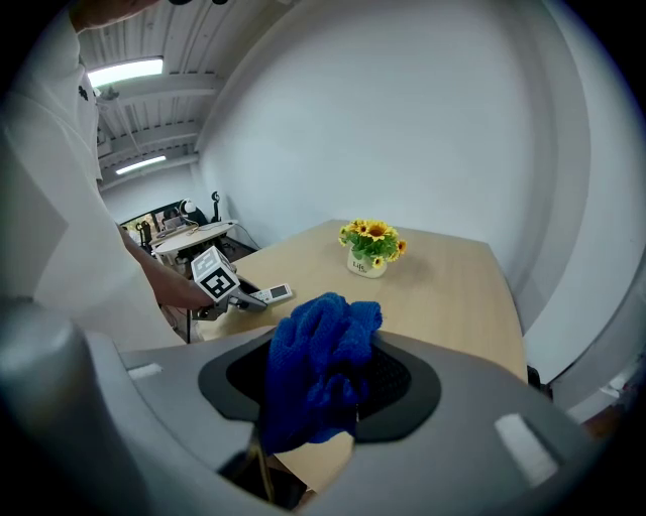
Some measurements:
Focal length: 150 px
Of the remote at (272, 295) and the cloth at (317, 373), which sits deeper in the scene?
remote

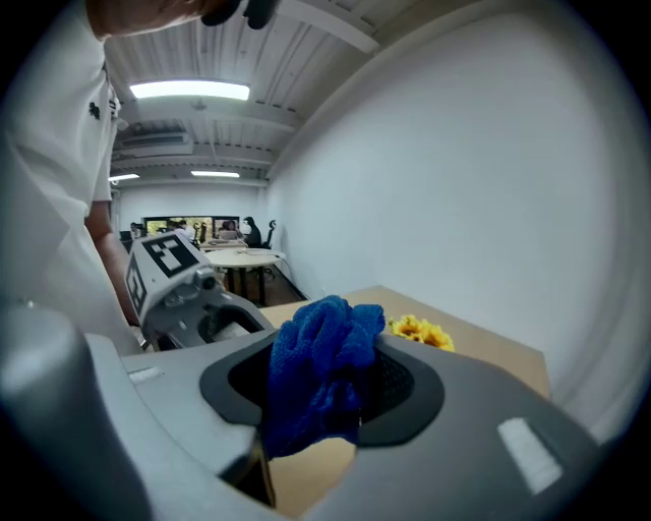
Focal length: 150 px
Of the bunched blue cloth at (317, 367) and the point at (223, 205), which sits deeper in the scene?
point at (223, 205)

